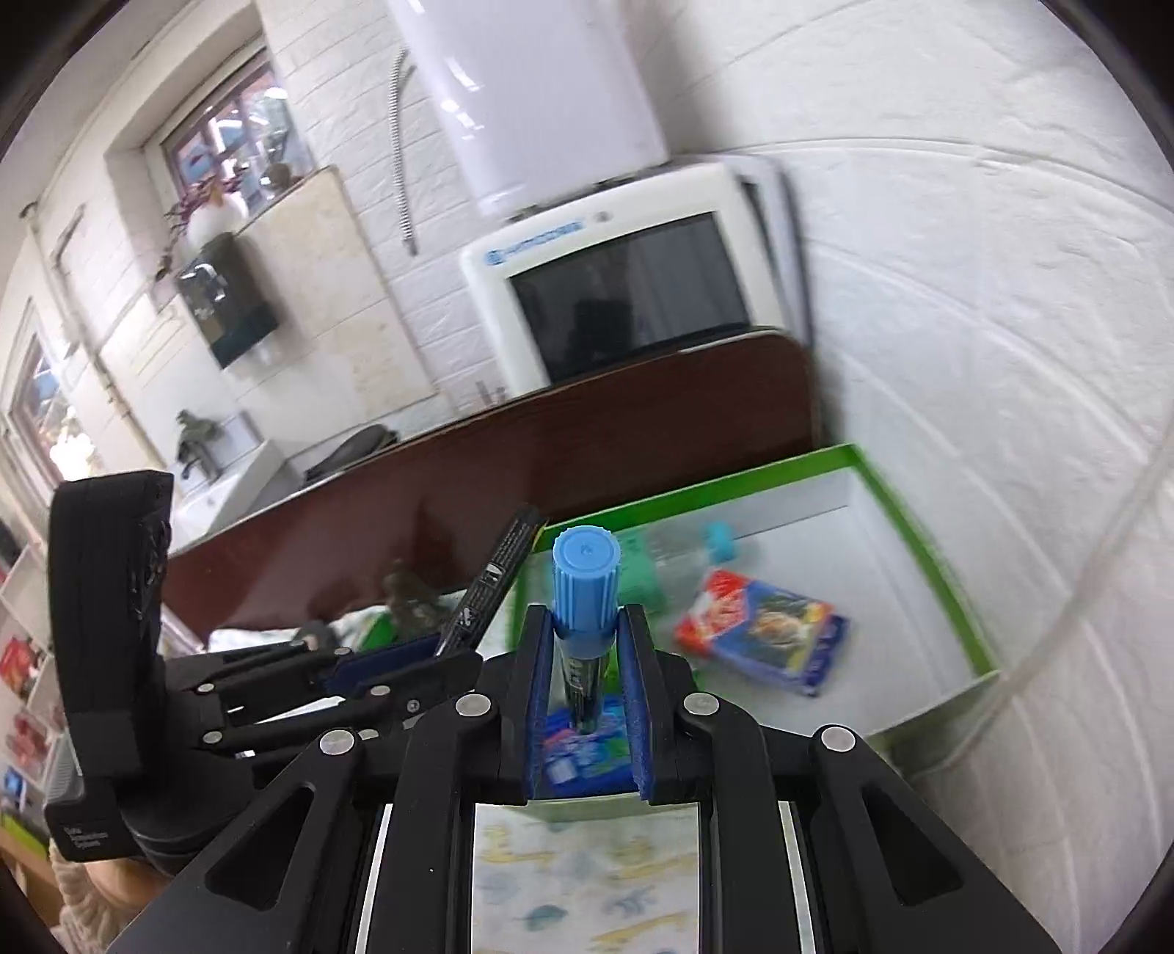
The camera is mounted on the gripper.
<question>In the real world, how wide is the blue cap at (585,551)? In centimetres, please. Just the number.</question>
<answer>1.5</answer>
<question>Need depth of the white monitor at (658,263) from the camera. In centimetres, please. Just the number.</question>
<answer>28.3</answer>
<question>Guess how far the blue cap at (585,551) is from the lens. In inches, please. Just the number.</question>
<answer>4.0</answer>
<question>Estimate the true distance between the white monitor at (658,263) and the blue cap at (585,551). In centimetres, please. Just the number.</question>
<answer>26.0</answer>
